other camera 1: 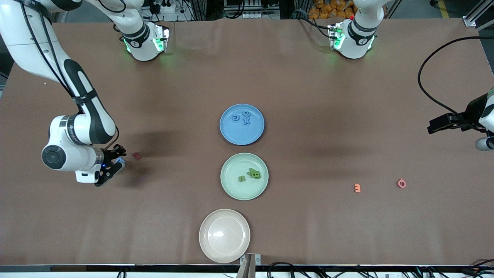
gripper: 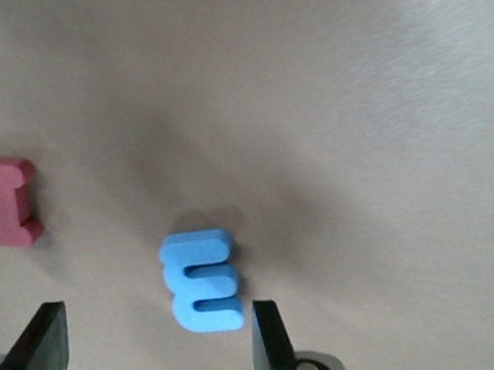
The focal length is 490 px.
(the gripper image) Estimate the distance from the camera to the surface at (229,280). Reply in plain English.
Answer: The surface at (229,280) lies at roughly 0.169 m from the camera.
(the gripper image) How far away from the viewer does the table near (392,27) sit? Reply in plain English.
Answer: The camera is separated from the table near (392,27) by 0.144 m.
